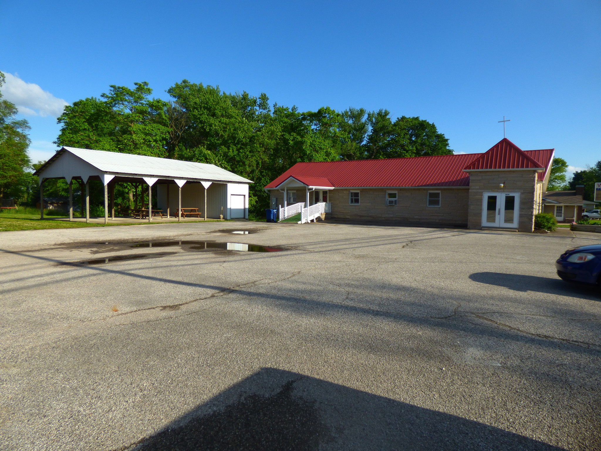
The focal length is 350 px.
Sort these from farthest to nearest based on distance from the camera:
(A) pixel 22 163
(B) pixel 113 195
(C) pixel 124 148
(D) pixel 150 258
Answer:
1. (A) pixel 22 163
2. (C) pixel 124 148
3. (B) pixel 113 195
4. (D) pixel 150 258

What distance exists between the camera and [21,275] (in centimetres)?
780

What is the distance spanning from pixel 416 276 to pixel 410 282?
0.69m

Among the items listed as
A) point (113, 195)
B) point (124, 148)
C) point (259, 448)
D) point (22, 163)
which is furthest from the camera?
point (22, 163)

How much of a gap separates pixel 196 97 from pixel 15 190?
2854 cm

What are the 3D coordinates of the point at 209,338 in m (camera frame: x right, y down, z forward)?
(-1.15, 1.42, 4.39)

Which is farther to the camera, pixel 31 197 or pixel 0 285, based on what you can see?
pixel 31 197

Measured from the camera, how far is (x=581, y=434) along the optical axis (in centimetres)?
263

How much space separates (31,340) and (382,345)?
4340 mm

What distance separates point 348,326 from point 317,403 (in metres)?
1.92

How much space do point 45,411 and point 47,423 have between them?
209 millimetres

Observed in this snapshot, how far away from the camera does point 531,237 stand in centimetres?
1797

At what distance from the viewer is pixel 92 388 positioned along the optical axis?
3227 millimetres

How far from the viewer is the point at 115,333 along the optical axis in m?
4.55

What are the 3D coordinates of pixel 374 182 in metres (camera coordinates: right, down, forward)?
(6.51, -3.75, 30.66)

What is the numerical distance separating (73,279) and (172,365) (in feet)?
17.0

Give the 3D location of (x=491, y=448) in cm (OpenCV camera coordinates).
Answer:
(136, 159, 249)

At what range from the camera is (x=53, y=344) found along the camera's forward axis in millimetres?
4242

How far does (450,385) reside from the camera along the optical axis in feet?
10.9

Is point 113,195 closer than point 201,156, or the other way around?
point 113,195

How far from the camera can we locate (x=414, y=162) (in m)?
31.8

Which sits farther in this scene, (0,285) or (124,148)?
(124,148)

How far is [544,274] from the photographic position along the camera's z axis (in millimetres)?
8500
